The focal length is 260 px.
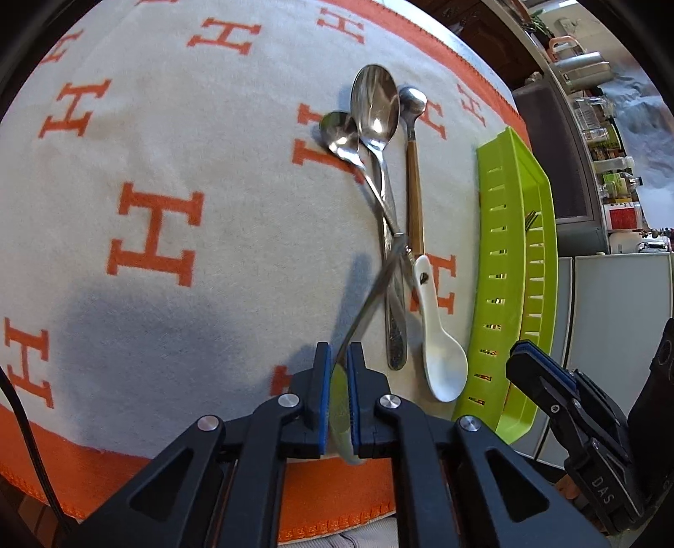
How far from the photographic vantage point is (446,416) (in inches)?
7.28

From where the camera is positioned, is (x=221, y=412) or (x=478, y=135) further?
(x=478, y=135)

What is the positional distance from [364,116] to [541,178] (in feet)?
0.825

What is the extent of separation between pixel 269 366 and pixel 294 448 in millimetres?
61

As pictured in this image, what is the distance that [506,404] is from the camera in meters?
0.227

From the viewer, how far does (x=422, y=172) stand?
17.1 cm

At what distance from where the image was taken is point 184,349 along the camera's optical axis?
0.341 feet

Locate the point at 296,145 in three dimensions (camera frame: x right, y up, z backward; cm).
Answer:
(-2.1, 7.8, -12.8)

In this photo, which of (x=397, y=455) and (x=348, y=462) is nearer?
(x=397, y=455)

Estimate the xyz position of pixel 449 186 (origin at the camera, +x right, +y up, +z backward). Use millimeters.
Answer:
(92, 81, -185)

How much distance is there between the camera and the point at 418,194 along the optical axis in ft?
0.524

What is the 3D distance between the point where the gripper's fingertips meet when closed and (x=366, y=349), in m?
0.025

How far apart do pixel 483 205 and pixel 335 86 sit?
0.533 ft

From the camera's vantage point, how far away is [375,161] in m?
0.150

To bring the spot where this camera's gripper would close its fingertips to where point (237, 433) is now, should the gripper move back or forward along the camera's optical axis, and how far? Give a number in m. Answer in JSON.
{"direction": "back", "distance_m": 0.062}

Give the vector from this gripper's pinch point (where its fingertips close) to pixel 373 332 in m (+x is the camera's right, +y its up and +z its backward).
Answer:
(0.023, 0.007, -0.020)

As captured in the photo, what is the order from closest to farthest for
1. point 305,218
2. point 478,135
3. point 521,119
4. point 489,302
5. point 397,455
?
point 397,455
point 305,218
point 489,302
point 478,135
point 521,119

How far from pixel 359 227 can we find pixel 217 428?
12.2 cm

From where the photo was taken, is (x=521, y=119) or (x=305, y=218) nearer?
(x=305, y=218)

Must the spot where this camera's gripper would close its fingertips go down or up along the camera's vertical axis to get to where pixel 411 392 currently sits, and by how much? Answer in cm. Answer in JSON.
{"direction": "down", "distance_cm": 3.9}

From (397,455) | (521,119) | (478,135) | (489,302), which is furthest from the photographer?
(521,119)

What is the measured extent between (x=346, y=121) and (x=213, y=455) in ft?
0.557

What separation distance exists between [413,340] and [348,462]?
0.093 metres

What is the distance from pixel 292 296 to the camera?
0.128 m

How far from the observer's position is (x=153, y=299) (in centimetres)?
9.7

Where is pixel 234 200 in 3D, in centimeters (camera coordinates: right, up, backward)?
(-4.9, 4.2, -11.4)

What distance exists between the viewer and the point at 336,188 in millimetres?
139
